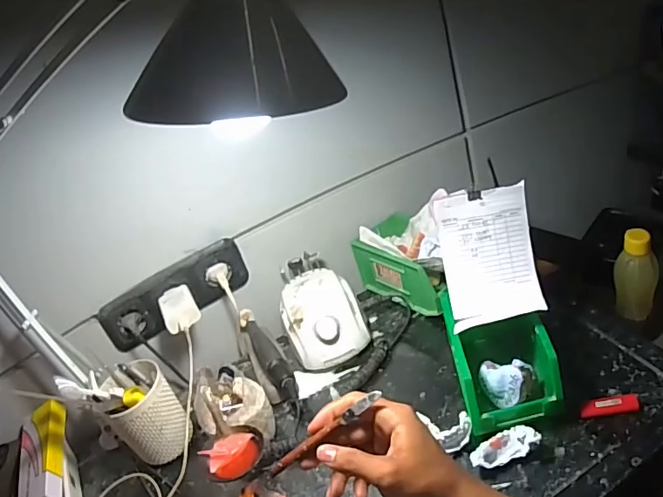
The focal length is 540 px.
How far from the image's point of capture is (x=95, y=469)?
0.671 m

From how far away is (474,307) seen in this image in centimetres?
58.4

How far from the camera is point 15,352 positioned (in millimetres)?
646

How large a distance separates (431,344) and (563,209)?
0.392 meters

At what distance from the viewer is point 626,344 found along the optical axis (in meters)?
0.581

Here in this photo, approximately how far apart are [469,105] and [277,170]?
332 mm

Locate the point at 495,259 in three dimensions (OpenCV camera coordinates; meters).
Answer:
(0.187, 0.011, 0.593)

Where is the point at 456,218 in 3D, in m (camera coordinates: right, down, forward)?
(0.138, -0.035, 0.590)

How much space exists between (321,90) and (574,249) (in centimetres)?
70.7

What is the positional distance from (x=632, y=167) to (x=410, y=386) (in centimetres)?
78.5

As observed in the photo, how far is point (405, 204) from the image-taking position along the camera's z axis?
2.722 ft

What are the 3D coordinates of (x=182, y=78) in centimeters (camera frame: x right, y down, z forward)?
(-10.6, -12.0, 35.4)

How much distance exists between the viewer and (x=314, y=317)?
69.7cm

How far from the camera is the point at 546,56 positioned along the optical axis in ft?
2.833

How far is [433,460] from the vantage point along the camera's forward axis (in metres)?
0.398

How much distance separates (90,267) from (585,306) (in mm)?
663

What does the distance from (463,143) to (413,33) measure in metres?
0.206

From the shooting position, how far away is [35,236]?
0.600 meters
